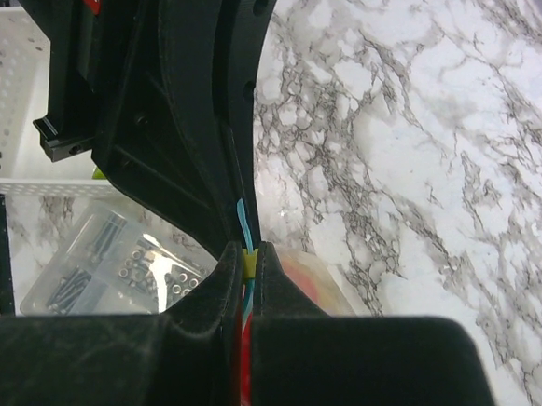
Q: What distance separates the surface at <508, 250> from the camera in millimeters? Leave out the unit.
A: 389
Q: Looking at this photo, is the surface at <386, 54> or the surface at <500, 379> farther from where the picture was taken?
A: surface at <386, 54>
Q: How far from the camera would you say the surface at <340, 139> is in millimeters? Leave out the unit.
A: 434
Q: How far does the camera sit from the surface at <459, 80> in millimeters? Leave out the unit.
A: 446
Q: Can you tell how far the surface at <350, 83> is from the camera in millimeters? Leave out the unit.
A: 453
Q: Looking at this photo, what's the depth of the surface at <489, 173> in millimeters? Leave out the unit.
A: 413
